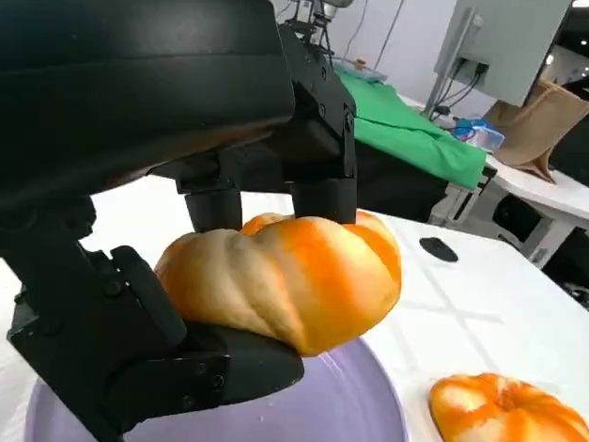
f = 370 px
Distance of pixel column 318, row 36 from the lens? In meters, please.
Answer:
1.133 m
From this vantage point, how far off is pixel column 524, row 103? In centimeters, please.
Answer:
99.4 cm
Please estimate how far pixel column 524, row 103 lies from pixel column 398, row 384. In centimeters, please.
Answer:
100.3 cm
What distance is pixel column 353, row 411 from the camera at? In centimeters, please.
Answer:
24.1 cm
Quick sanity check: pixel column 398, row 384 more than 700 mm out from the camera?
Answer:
no
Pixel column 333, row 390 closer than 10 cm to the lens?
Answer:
no
